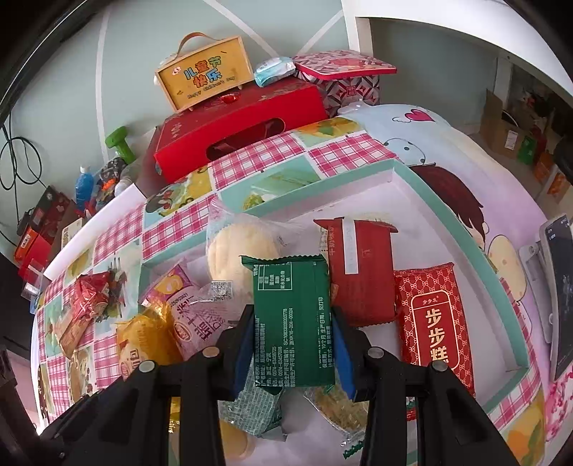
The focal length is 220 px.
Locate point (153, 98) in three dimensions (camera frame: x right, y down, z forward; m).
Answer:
(-0.354, -0.397, 0.379)

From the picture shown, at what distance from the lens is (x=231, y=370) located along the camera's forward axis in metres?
0.069

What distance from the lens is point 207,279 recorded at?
19.6 cm

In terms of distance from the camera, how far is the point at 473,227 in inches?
6.12

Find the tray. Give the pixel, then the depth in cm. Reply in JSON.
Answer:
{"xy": [447, 212], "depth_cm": 14.6}

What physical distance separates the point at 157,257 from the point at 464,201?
32.2 centimetres

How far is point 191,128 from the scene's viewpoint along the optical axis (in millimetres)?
319

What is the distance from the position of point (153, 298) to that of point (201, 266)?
6.2 cm

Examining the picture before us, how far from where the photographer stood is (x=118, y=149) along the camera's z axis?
400 millimetres

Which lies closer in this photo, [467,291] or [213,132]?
[467,291]

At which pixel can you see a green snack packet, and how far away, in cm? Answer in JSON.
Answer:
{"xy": [292, 322], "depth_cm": 10.3}

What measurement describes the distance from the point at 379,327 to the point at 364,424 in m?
0.069

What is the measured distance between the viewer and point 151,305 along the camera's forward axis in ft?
0.489

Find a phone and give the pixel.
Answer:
[558,293]

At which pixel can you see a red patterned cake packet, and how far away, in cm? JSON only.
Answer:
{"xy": [434, 318], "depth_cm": 12.3}

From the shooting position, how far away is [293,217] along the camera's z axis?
207 mm

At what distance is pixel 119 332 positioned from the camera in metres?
0.119

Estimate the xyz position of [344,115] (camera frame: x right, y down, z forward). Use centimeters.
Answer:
(8.5, -21.6, 29.2)

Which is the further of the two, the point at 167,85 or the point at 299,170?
the point at 167,85

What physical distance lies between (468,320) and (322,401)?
0.402ft

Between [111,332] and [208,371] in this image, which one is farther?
[111,332]
